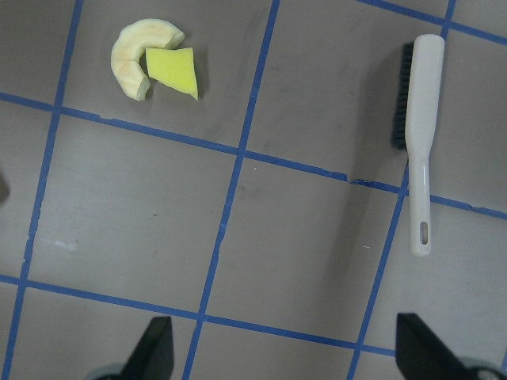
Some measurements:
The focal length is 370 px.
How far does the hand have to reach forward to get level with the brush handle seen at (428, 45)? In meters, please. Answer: 0.318 m
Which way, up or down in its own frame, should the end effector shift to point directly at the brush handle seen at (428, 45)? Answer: up
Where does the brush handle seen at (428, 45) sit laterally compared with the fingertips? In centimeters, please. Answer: 20.0 cm right
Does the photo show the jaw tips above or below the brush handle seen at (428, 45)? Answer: below
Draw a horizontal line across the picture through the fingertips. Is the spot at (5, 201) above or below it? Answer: above
